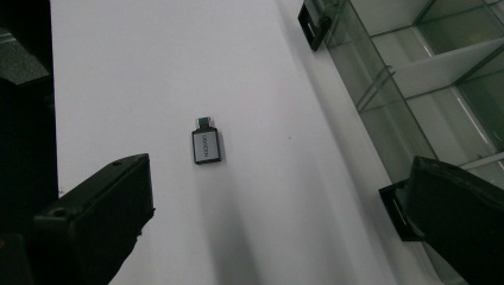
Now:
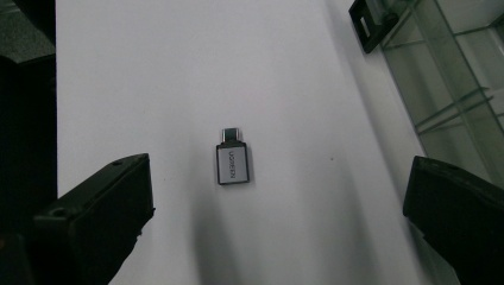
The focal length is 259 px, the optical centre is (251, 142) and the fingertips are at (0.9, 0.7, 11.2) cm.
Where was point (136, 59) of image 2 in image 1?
[122, 67]
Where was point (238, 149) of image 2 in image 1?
[210, 133]
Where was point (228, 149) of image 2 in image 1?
[202, 134]
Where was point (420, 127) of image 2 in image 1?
[359, 106]
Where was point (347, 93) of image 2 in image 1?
[300, 83]
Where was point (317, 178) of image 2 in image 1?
[279, 154]
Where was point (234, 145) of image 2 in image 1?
[207, 130]
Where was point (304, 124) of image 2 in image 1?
[266, 110]
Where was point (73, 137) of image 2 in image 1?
[71, 134]
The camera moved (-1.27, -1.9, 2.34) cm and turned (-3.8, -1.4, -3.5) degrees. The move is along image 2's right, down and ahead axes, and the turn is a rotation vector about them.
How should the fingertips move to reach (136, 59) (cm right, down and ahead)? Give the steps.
In image 1: (122, 67)
Lens distortion: small
Corrected for the turn = (122, 67) rotated by (3.8, 1.4, 3.5) degrees = (132, 41)
Parallax in y = 41 - 59 = -18 px
Pixels from centre = 41 - 142 = -101 px
Depth = (focal length × move down - pixels from centre × move ahead) / parallax = (259 × (-1.9) - (-101) × 2.34) / (-18) = (-492.1 - (-236.34)) / (-18) = -255.76 / (-18) = 14.2 cm
Right of the camera = (x - centre x) × depth / focal length = (136 - 251) × 14.2 / 259 = -6.3 cm
Down from the camera = (y - centre y) × depth / focal length = (59 - 142) × 14.2 / 259 = -4.6 cm
From the fingertips = (right, down, depth) - fingertips = (-6.3, -4.6, 14.2) - (0.9, 0.7, 11.2) = (-7.2, -5.3, 3.0) cm
Would the fingertips close on that exact spot? no
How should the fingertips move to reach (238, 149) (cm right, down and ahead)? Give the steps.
In image 1: (210, 133)
Lens distortion: small
Corrected for the turn = (210, 133) rotated by (3.8, 1.4, 3.5) degrees = (217, 114)
Parallax in y = 114 - 149 = -35 px
Pixels from centre = 114 - 142 = -28 px
Depth = (focal length × move down - pixels from centre × move ahead) / parallax = (259 × (-1.9) - (-28) × 2.34) / (-35) = (-492.1 - (-65.52)) / (-35) = -426.58 / (-35) = 12.2 cm
Right of the camera = (x - centre x) × depth / focal length = (238 - 251) × 12.2 / 259 = -0.6 cm
Down from the camera = (y - centre y) × depth / focal length = (149 - 142) × 12.2 / 259 = 0.3 cm
From the fingertips = (right, down, depth) - fingertips = (-0.6, 0.3, 12.2) - (0.9, 0.7, 11.2) = (-1.5, -0.4, 1.0) cm
Would the fingertips close on that exact spot? maybe
